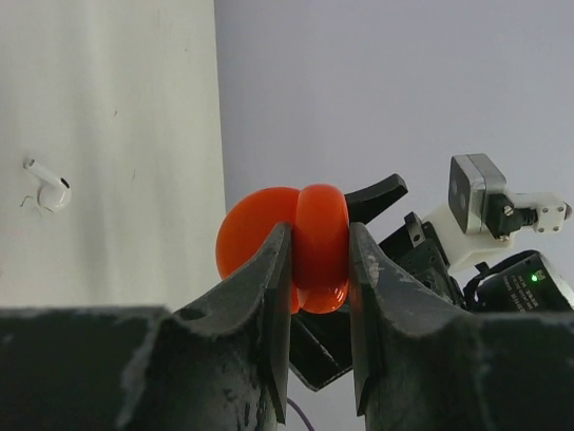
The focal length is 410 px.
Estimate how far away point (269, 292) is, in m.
0.087
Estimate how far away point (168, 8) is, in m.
0.456
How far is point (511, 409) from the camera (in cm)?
3.3
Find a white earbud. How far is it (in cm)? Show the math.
Position in the image: (54, 195)
Edges: (43, 166), (60, 209)
Size in the image = √((60 − 43)² + (209 − 166)²) = 46 px
Actual size ≈ 2.6 cm
Distance = focal length × actual size / size in the image = 410 × 2.6 / 46 = 23.2 cm
